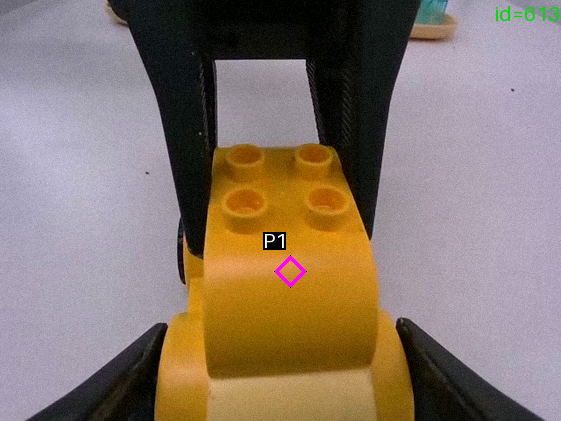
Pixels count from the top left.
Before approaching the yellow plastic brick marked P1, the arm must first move 0.0 inches to the right and 1.4 inches up.
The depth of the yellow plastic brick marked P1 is 2.6 inches.
